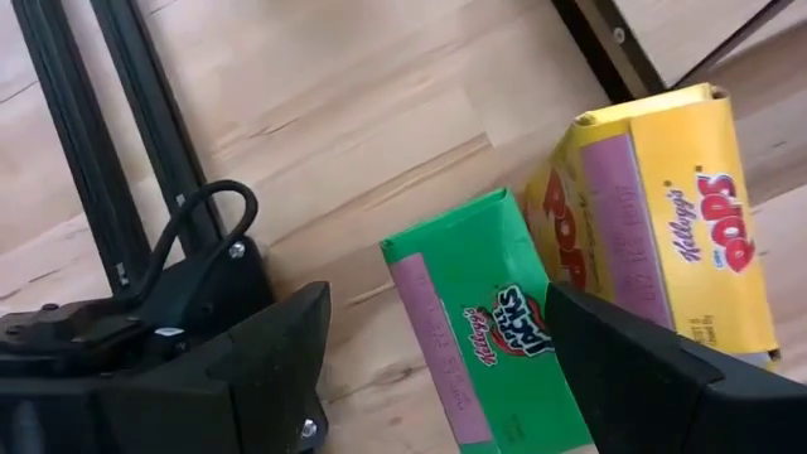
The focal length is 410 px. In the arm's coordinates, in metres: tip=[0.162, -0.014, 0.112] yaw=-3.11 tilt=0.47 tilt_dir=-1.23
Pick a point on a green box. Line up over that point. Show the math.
Green box: pixel (469, 276)
Spot straight below the gripper: (447, 297)
Error right in the picture ≈ 0.007 m
Error up in the picture ≈ 0.006 m
Picture right, in the arm's axes = (cos(yaw), sin(yaw)) = (cos(-3.11), sin(-3.11)) = (-1.000, -0.032)
Picture up, in the arm's axes = (-sin(yaw), cos(yaw)) = (0.032, -1.000)
Move = error right × picture right + error up × picture up = 0.007 × (-1.000, -0.032) + 0.006 × (0.032, -1.000) = (-0.007, -0.006) m
Target = tip + move = (0.162, -0.014) + (-0.007, -0.006) = (0.155, -0.020) m
Length of the move = √((-0.007)² + (-0.006)²) = 0.009 m
Already lined up (within 0.02 m)? 0.009 < 0.02, so yes
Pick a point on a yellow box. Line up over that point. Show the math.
Yellow box: pixel (639, 213)
Spot straight below the gripper: (447, 297)
Error right in the picture ≈ 0.054 m
Error up in the picture ≈ 0.022 m
Picture right, in the arm's axes = (cos(yaw), sin(yaw)) = (cos(-3.11), sin(-3.11)) = (-1.000, -0.032)
Picture up, in the arm's axes = (-sin(yaw), cos(yaw)) = (0.032, -1.000)
Move = error right × picture right + error up × picture up = 0.054 × (-1.000, -0.032) + 0.022 × (0.032, -1.000) = (-0.053, -0.024) m
Target = tip + move = (0.162, -0.014) + (-0.053, -0.024) = (0.109, -0.038) m
Length of the move = √((-0.053)² + (-0.024)²) = 0.058 m
Already lined up (within 0.02 m)? 0.058 ≥ 0.02, so no
